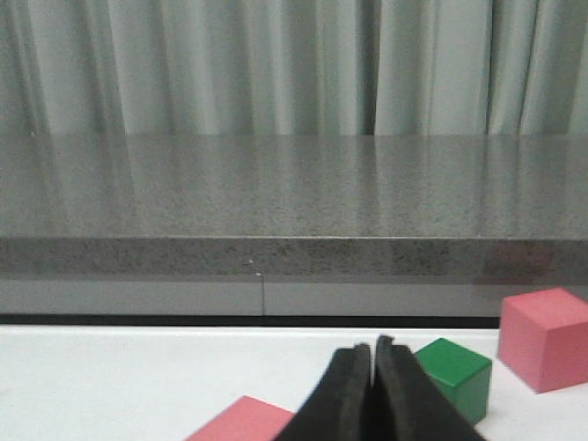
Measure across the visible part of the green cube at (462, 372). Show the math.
Real size ~ 5.5 cm
Edge pixels: (435, 342), (486, 398)
Size in pixels = sqrt((486 - 435)**2 + (398 - 342)**2) = 76 px
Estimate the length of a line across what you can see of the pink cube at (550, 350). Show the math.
Real size ~ 9.1 cm
Edge pixels: (547, 390), (556, 288)
Size in pixels = sqrt((556 - 547)**2 + (390 - 288)**2) = 102 px
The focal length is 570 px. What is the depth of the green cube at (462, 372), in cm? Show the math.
Distance from the camera = focal length * real size / size in pixels = 570 * 5.5 / 76 = 41.2 cm
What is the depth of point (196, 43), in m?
1.091
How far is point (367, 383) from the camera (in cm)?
10.5
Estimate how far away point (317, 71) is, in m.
1.151
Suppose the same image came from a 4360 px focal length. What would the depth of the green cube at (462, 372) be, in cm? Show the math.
Distance from the camera = focal length * real size / size in pixels = 4360 * 5.5 / 76 = 315.5 cm
